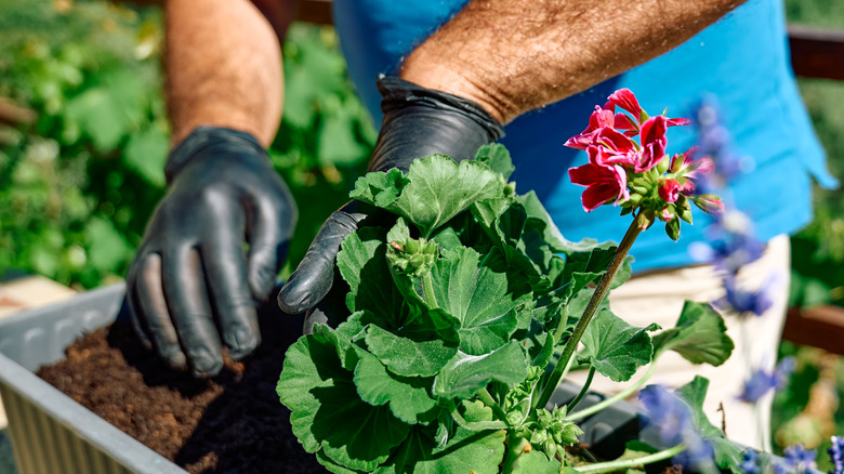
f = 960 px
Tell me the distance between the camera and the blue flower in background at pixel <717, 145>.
47.3 cm
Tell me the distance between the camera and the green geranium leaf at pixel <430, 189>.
49.6 cm
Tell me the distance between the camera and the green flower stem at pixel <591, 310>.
48.0 cm
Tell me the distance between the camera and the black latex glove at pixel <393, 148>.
60.7 cm
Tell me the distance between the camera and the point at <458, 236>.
54.8 cm
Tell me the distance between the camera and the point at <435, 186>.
49.7 cm
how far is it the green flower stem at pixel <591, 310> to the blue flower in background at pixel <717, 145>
10.3 cm
